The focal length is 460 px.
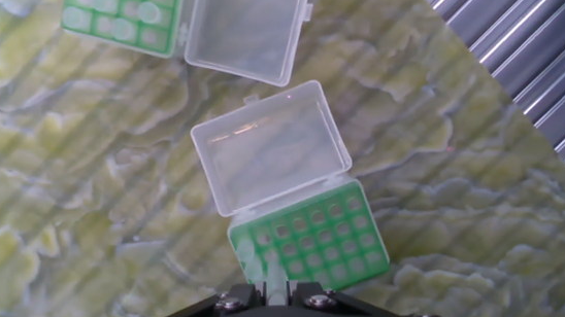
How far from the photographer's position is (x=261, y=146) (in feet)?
1.727

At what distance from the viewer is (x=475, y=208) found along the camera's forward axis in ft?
1.813

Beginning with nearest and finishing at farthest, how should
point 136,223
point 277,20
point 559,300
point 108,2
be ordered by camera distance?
point 108,2, point 277,20, point 136,223, point 559,300

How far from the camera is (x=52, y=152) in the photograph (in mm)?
517

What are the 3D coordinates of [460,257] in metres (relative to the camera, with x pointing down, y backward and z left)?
(0.120, -0.563, -0.215)

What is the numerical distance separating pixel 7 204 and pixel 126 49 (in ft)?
0.722

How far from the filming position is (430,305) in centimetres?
57.3

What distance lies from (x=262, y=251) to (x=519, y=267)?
1.145 feet

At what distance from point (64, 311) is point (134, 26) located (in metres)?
0.367

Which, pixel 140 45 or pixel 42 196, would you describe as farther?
pixel 42 196

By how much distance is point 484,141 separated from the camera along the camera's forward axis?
1.767ft

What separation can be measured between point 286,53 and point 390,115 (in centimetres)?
13.8

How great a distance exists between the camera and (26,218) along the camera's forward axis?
529mm

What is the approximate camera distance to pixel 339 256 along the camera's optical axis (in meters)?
0.408

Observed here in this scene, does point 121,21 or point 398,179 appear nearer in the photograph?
point 121,21

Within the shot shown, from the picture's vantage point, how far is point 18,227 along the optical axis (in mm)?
531

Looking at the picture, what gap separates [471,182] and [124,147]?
401 mm

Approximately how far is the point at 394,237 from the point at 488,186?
0.408 feet

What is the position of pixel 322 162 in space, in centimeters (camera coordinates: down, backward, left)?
(0.4, -53.3, -4.6)

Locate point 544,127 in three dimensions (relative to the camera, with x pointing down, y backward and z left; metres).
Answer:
(-0.036, -0.543, -0.305)

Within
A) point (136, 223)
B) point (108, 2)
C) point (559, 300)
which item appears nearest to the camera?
point (108, 2)

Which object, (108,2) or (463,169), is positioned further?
(463,169)

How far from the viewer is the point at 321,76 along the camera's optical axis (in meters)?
0.517
